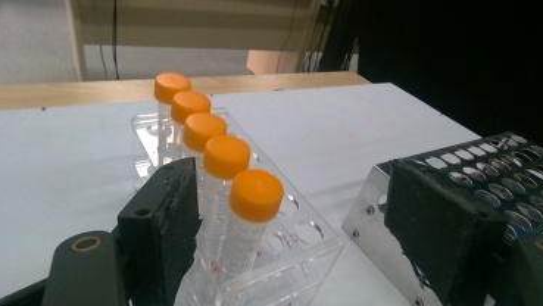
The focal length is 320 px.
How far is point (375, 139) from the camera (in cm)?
44.4
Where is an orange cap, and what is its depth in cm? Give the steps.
Position in the image: (256, 193)
Endpoints: (249, 219), (263, 171)
Apparent span = sqrt((263 - 249)^2 + (219 - 171)^2) = 50 px
Actual span ≈ 2.1 cm
Depth = focal length * actual span / apparent span = 320 * 2.1 / 50 = 13.4 cm
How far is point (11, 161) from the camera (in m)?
0.274
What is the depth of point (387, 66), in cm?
136.5
